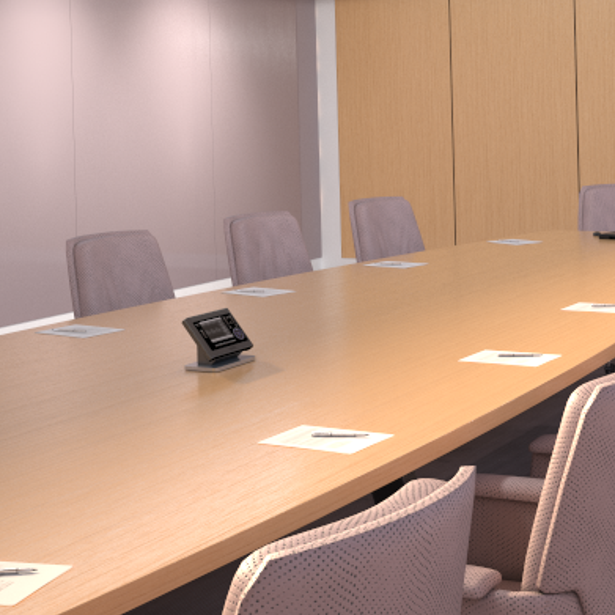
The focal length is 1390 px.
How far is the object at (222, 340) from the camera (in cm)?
373.9
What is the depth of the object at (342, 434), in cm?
289.2
